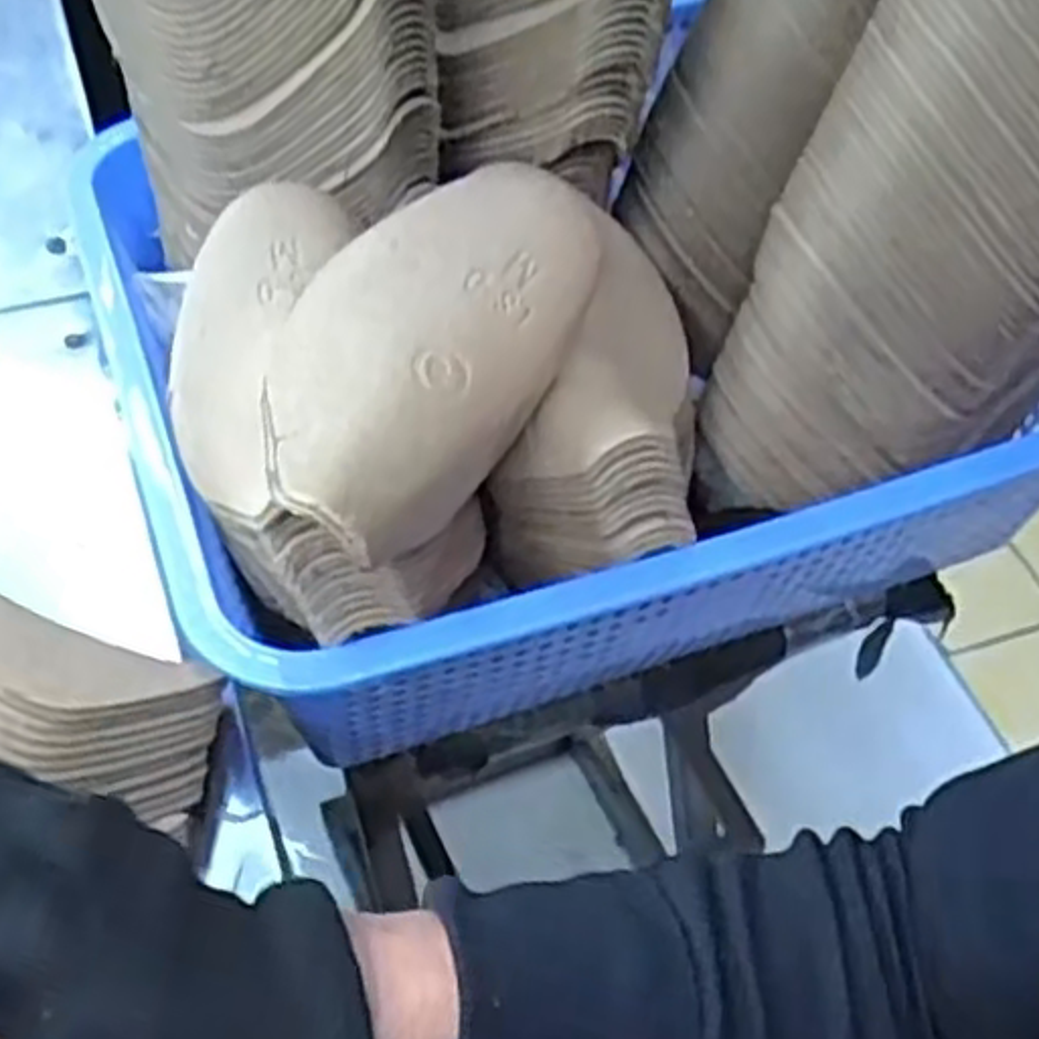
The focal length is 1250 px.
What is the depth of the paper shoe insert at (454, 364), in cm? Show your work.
Opposite edges: (553, 174), (299, 504)
Real span ≈ 14.1 cm
Span in the image = √((553 - 299)² + (504 - 174)²) = 416 px
Distance from the camera = focal length · real span / span in the image = 1250 · 14.1 / 416 = 42.4 cm
